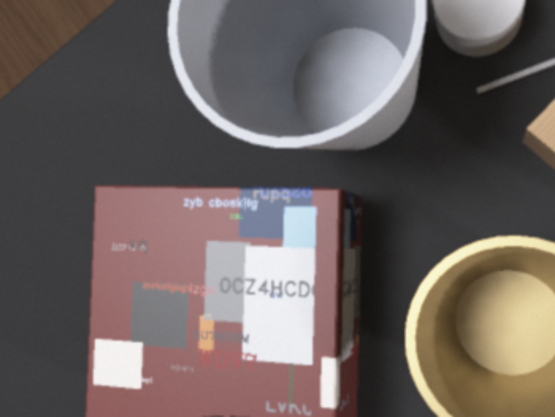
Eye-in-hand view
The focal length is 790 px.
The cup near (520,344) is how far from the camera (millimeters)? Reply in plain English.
The distance from the camera to the cup near (520,344) is 328 millimetres.
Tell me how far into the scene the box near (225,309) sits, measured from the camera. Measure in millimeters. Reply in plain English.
The depth of the box near (225,309) is 307 millimetres.
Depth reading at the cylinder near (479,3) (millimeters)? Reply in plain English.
The camera's distance to the cylinder near (479,3) comes out to 312 millimetres.
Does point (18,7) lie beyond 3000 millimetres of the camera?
no
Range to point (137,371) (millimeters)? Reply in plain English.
In camera coordinates, point (137,371) has a depth of 316 millimetres.
